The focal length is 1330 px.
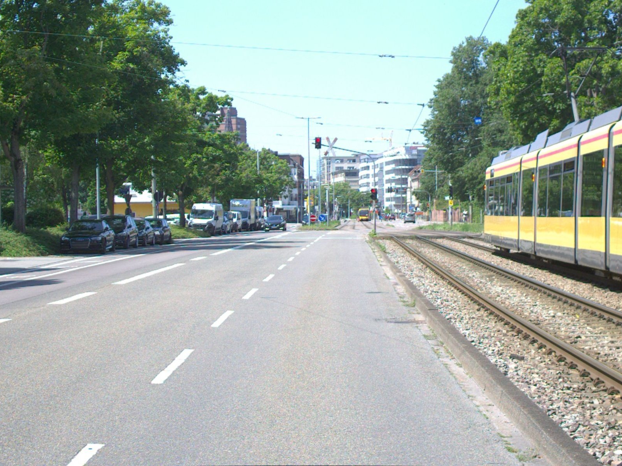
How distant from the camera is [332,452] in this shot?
8.55 meters

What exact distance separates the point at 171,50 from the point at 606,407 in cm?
5831

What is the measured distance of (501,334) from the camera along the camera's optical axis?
55.2 feet

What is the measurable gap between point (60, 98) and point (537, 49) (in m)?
30.8

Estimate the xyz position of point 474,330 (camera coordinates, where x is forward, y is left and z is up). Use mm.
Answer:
(16904, -2069, -1228)

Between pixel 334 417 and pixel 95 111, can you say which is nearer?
pixel 334 417

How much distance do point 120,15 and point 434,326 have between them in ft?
161

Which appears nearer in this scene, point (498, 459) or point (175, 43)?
point (498, 459)

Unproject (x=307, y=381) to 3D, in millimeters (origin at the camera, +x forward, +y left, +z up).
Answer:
(12192, 32, -1348)

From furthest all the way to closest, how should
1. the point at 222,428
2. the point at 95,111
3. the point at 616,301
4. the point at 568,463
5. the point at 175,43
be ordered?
the point at 175,43, the point at 95,111, the point at 616,301, the point at 222,428, the point at 568,463

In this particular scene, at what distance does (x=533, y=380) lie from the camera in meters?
12.1

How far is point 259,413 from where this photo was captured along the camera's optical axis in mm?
10220

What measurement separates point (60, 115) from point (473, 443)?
48.5 metres

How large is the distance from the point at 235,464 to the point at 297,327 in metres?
9.99

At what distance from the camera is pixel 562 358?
14021 millimetres

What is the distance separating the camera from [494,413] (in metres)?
10.6

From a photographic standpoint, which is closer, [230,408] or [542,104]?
[230,408]

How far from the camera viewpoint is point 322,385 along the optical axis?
1183 cm

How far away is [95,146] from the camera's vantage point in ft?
210

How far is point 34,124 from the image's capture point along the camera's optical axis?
56.0m

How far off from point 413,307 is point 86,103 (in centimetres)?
3635

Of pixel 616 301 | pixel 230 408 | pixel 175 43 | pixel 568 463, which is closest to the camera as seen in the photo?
pixel 568 463

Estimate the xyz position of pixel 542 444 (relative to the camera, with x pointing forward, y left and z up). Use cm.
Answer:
(895, -155, -141)
